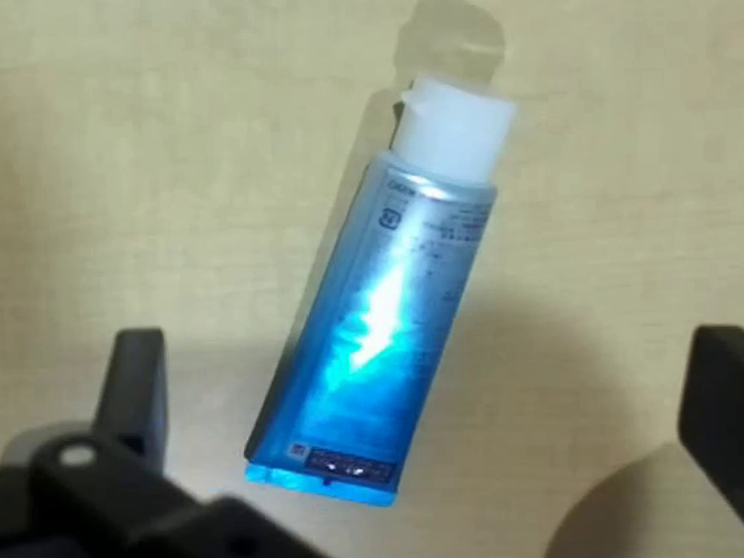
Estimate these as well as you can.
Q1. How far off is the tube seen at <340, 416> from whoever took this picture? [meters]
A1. Approx. 0.316 meters

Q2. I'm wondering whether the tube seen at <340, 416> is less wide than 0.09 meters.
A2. Yes

